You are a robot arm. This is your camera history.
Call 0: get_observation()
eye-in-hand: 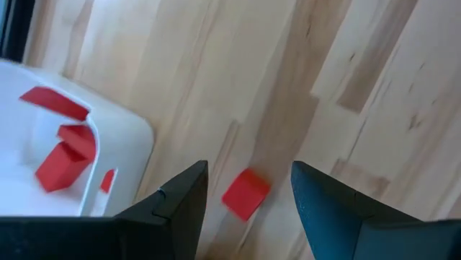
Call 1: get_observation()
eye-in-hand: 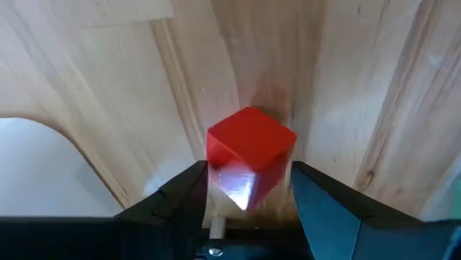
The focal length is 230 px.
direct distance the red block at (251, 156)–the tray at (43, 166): 12 centimetres
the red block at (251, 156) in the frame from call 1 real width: 4 centimetres
